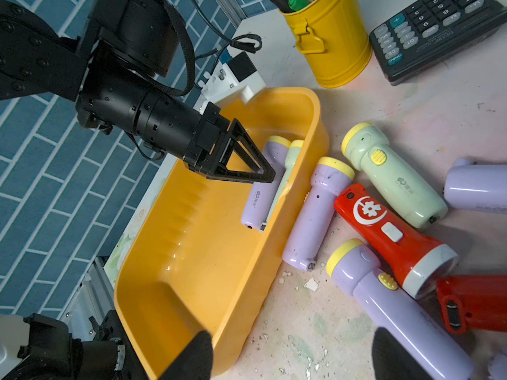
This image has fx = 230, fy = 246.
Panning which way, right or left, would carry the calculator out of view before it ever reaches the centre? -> Left
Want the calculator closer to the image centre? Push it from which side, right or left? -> Right
